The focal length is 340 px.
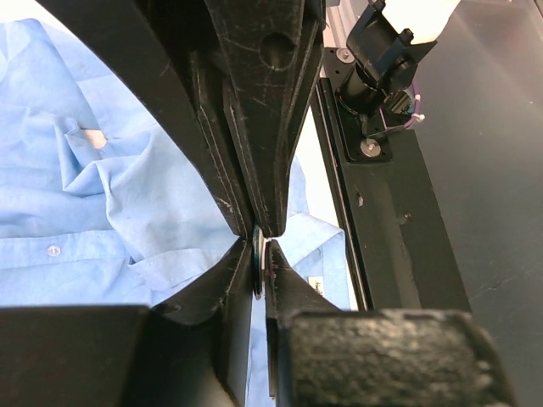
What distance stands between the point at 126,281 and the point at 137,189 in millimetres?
107

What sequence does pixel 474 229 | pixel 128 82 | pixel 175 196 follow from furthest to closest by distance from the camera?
pixel 474 229 > pixel 175 196 > pixel 128 82

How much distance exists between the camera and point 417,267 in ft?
1.378

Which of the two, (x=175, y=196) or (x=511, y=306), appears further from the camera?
(x=511, y=306)

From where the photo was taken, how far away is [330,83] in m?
0.488

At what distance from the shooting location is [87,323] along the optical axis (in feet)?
0.108

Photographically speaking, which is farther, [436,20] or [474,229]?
[474,229]

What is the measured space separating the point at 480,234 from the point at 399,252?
13.7 centimetres

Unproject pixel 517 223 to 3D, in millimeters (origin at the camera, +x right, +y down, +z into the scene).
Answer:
(364, 24, 484)

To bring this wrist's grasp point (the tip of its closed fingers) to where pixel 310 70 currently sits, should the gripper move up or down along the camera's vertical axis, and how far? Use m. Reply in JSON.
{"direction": "up", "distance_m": 0.070}

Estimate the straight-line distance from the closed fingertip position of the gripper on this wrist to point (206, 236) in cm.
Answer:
17.2

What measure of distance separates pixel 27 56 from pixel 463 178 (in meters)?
0.605

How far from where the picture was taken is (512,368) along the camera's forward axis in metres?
0.400

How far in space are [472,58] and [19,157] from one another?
71.5 centimetres

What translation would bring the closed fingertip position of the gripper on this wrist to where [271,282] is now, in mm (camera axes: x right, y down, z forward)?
(6, 4, -56)

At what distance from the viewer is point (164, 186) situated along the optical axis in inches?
12.08

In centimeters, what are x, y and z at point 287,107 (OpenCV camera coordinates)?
(0.5, -2.7, 9.1)

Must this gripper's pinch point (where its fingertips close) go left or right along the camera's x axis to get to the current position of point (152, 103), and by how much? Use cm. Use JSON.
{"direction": "left", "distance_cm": 2.7}

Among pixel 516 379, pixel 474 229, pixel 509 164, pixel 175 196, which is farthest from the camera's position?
pixel 509 164

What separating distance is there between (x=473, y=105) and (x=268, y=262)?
590 millimetres

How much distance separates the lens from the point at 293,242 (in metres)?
0.367

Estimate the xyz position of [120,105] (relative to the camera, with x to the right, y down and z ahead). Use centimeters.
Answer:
(-17.9, -12.2, 39.6)

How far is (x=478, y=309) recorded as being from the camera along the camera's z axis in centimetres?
41.9

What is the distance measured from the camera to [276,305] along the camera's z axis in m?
0.076

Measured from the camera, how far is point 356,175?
45.0cm

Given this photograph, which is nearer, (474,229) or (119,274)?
(119,274)

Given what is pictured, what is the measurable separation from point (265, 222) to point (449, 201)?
42.8 cm
